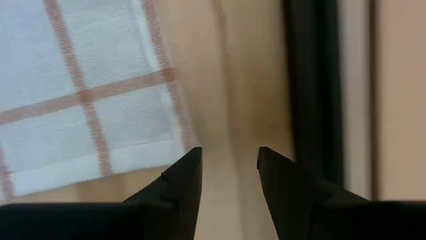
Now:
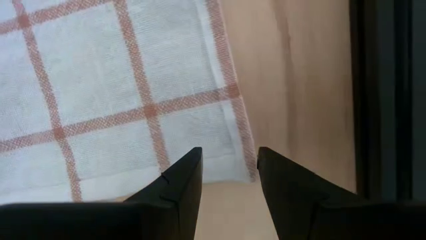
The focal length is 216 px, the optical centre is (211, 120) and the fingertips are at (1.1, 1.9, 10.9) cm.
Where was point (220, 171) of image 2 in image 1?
[159, 156]
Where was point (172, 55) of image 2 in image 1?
[104, 37]
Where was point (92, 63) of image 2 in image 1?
[16, 44]
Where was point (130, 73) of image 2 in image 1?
[60, 57]
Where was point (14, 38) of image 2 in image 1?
out of view
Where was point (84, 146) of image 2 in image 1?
[14, 136]
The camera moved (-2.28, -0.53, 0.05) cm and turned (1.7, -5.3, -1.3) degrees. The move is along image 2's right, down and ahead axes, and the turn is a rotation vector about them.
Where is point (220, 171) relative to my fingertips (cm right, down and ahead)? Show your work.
Match in image 1: (159, 156)
Lens distortion: small
With the camera's turn undone = (159, 156) rotated by (-1.7, 5.3, 1.3) degrees = (179, 161)
Parallax in x = 179 - 220 = -41 px
Pixels from centre = 179 - 211 = -32 px
Depth = (focal length · move right - pixels from centre · move ahead) / parallax = (216 · (-2.28) - (-32) · 0.05) / (-41) = (-492.48 - (-1.6)) / (-41) = -490.88 / (-41) = 12.0 cm
Right of the camera = (x - centre x) · depth / focal length = (220 - 211) · 12.0 / 216 = 0.5 cm
Down from the camera = (y - centre y) · depth / focal length = (171 - 120) · 12.0 / 216 = 2.8 cm
Offset = (right, down, depth) - fingertips = (0.5, 2.8, 12.0) - (1.1, 1.9, 10.9) = (-0.6, 0.9, 1.1) cm
Between the fingers? maybe
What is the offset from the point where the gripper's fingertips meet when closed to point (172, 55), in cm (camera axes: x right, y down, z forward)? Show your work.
Match in image 1: (104, 37)
Lens distortion: small
With the camera's turn undone = (104, 37) rotated by (-1.7, 5.3, 1.3) degrees = (131, 45)
Parallax in x = 131 - 172 = -41 px
Pixels from centre = 131 - 211 = -80 px
Depth = (focal length · move right - pixels from centre · move ahead) / parallax = (216 · (-2.28) - (-80) · 0.05) / (-41) = (-492.48 - (-4)) / (-41) = -488.48 / (-41) = 11.9 cm
Right of the camera = (x - centre x) · depth / focal length = (172 - 211) · 11.9 / 216 = -2.1 cm
Down from the camera = (y - centre y) · depth / focal length = (55 - 120) · 11.9 / 216 = -3.6 cm
Offset = (right, down, depth) - fingertips = (-2.1, -3.6, 11.9) - (1.1, 1.9, 10.9) = (-3.2, -5.5, 1.0) cm
Between the fingers? no
